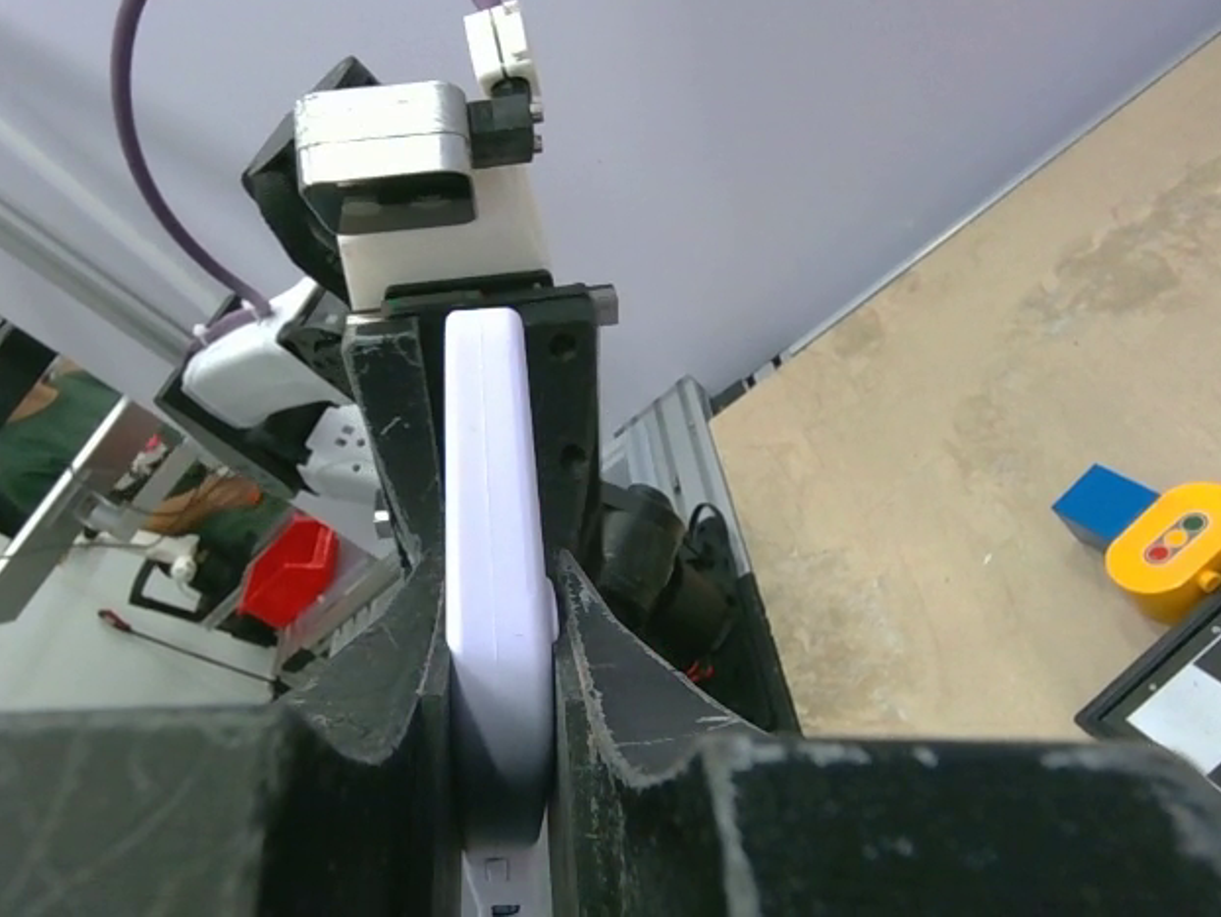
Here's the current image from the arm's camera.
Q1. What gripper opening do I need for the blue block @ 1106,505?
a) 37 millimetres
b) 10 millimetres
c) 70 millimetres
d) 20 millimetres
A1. a

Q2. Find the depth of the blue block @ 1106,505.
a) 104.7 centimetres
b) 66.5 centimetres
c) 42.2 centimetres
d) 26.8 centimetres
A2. c

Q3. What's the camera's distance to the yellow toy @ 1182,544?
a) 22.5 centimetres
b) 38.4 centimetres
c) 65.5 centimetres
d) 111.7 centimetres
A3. b

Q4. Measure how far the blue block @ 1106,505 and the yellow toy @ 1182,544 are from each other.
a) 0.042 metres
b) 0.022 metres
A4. a

